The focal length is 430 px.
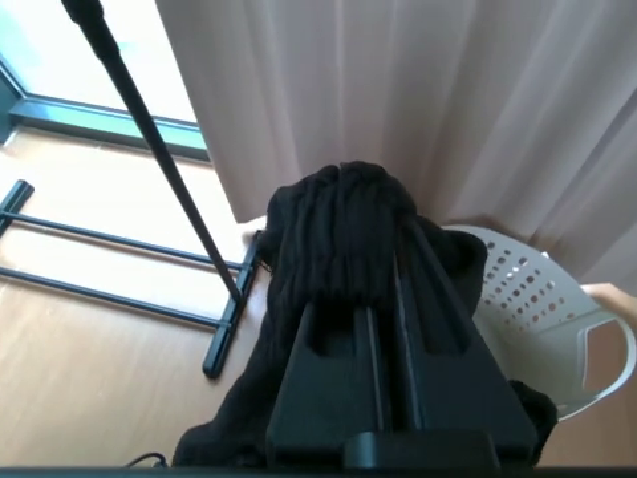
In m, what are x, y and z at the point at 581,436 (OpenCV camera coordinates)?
(0.597, 0.447, 0.930)

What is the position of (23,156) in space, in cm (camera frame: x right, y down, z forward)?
(-95.6, -26.9, 142.3)

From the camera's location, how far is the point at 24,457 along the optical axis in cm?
88.3

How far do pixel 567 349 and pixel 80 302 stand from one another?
44.67 inches

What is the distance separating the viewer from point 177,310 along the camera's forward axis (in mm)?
1094

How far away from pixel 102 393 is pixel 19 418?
164 mm

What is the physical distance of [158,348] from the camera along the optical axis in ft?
3.396

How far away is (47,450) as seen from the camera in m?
0.890

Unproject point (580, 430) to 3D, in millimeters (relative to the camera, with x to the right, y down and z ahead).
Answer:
(598, 438, 938)

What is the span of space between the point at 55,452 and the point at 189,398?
0.272 metres

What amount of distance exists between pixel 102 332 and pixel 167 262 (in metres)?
0.235

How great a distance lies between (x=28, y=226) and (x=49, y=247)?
0.116m

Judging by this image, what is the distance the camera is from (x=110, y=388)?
978 mm

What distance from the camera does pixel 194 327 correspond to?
3.498 ft

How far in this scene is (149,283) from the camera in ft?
3.750

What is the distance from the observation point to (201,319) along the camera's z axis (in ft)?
3.499

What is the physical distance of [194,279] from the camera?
1.144m

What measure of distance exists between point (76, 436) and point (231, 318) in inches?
15.56
